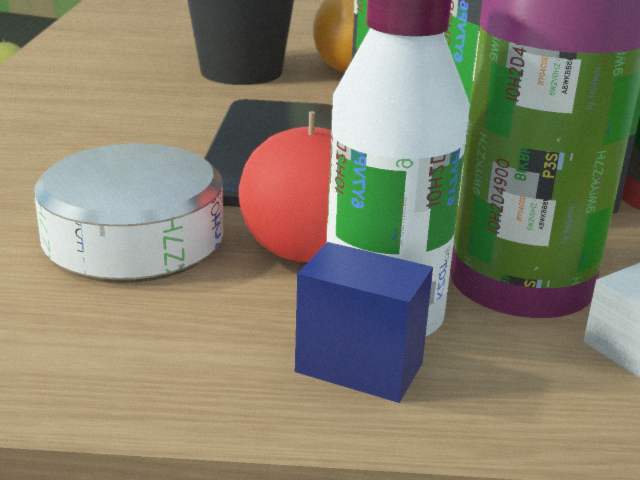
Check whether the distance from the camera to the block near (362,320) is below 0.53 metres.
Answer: yes
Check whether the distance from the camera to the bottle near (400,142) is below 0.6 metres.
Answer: yes
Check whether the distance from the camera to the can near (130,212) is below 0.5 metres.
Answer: yes
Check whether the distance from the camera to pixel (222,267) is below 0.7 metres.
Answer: yes
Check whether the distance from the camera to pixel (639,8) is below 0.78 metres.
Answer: yes
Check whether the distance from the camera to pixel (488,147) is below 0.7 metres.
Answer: yes
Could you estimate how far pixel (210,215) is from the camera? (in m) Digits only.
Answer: 0.40
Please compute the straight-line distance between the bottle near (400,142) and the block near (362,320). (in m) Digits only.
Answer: 0.06
